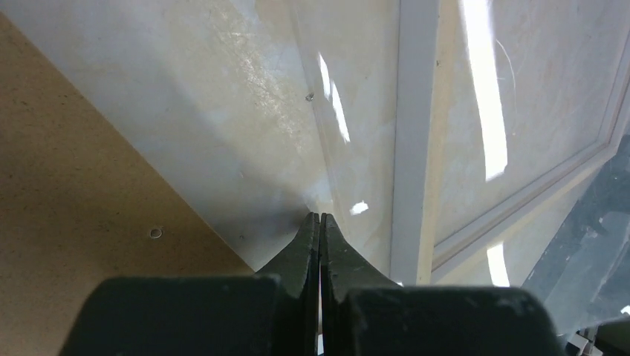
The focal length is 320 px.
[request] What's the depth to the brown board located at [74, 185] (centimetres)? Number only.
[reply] 9.0
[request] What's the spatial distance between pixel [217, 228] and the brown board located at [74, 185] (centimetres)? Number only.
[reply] 4.8
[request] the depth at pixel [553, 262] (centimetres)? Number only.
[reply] 47.2
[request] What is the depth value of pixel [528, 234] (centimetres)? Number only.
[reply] 36.8
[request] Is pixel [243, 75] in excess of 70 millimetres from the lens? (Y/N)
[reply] Y.
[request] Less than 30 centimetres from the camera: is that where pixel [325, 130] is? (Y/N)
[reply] Y.
